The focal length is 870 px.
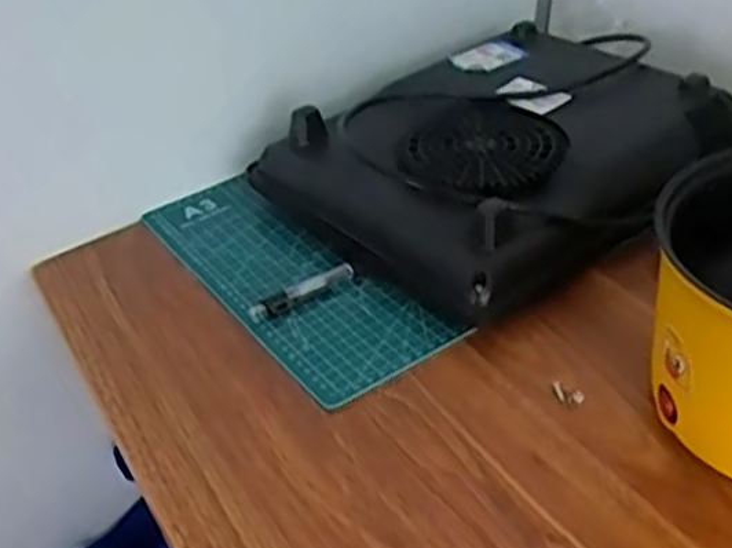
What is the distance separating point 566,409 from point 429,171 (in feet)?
0.70

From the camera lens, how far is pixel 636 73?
0.73 meters

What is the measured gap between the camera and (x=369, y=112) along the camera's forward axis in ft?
2.26

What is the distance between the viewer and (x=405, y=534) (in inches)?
17.99

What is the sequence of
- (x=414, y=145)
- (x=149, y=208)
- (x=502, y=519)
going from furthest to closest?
(x=149, y=208), (x=414, y=145), (x=502, y=519)

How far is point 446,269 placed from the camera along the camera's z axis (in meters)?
0.59

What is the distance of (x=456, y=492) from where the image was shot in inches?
18.96

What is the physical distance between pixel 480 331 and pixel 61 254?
1.167ft

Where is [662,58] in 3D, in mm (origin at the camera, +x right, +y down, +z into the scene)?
(281, -204, 827)

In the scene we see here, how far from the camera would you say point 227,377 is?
1.873ft

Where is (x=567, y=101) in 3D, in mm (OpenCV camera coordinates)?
(163, -140, 705)

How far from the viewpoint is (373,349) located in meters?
0.57

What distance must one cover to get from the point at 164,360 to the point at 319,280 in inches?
4.89

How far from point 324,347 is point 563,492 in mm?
188

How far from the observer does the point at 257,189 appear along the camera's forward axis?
71.9 centimetres

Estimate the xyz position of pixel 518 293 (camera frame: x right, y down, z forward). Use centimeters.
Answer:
(10.2, 1.3, 58.0)

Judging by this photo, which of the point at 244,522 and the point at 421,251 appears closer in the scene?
the point at 244,522

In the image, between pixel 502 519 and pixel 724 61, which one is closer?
pixel 502 519

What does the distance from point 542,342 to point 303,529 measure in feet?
0.67

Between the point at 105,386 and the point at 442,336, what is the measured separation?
226 mm

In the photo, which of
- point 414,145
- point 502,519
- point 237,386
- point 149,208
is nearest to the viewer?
point 502,519

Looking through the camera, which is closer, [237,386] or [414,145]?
[237,386]

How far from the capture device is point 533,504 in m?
0.47
